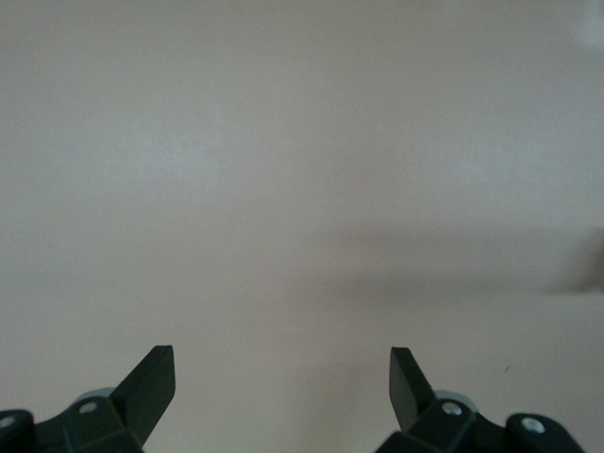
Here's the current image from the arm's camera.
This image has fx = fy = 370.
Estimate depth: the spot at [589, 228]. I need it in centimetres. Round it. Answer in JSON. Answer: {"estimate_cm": 65}
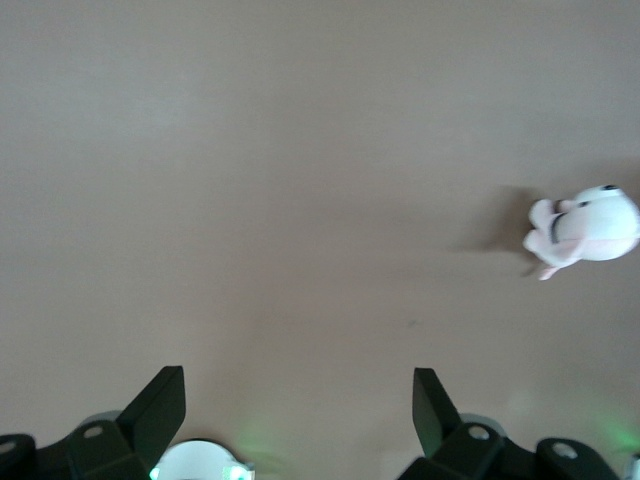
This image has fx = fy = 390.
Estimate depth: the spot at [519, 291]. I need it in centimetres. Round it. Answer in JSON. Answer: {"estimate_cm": 74}
